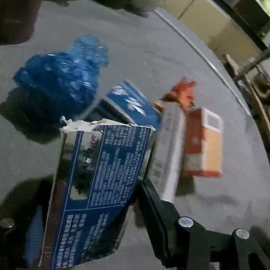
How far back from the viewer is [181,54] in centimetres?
46.5

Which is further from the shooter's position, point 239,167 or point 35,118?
point 239,167

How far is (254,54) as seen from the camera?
4.819 feet

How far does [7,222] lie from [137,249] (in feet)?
0.485

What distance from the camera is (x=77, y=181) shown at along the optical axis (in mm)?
84

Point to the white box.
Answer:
(169, 150)

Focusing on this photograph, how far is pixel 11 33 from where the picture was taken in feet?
0.632

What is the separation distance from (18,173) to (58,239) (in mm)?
90

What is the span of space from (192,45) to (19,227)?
2.084 feet

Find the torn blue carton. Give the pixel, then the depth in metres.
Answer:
(98,190), 0.091 metres

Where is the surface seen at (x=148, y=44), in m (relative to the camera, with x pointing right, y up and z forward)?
(0.035, 0.186, 0.391)

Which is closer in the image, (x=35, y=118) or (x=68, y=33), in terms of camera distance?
(x=35, y=118)

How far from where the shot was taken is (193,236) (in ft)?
0.230

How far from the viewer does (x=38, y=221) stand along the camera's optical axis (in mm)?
75

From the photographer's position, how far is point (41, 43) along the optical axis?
0.757 ft

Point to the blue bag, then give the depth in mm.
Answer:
(58, 85), 146 mm

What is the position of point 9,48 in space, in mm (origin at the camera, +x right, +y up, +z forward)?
(-151, 110, 198)

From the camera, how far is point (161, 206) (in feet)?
0.299

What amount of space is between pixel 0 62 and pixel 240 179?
43.6 cm

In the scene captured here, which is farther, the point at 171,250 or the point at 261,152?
the point at 261,152
